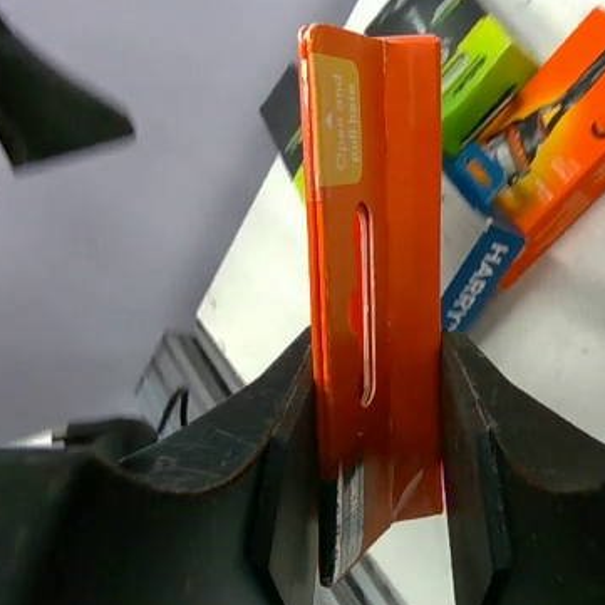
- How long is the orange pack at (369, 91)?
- 94 mm
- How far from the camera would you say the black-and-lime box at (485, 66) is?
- 454 mm
